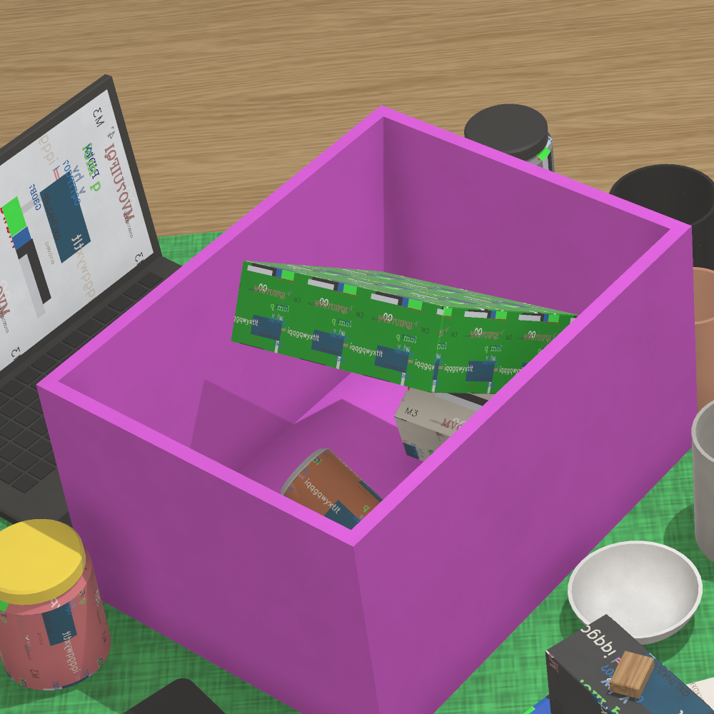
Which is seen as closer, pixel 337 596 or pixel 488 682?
pixel 337 596

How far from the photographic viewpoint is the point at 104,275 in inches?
88.77

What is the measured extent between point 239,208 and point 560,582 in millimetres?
1919

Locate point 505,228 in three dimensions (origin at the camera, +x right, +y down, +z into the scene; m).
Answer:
(0.118, -0.103, 2.050)

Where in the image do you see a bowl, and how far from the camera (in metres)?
[637, 589], 1.944 metres

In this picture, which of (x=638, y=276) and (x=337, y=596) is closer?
(x=337, y=596)

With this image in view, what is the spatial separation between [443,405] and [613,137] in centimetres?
191.5

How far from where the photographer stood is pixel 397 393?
214.2 cm

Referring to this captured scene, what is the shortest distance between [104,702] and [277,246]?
1.245 ft

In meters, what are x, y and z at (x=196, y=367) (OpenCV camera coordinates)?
(-0.124, 0.008, 1.993)

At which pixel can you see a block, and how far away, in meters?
(632, 675), 1.699 meters

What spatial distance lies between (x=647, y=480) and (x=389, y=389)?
0.816 feet

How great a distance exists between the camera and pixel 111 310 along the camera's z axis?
2.250 m

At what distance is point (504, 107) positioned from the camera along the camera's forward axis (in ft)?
7.291

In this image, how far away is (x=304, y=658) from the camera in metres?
1.841

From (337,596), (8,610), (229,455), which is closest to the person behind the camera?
(337,596)

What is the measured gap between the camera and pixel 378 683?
1799mm

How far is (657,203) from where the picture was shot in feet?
7.165

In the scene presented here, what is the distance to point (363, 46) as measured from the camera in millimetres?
4098
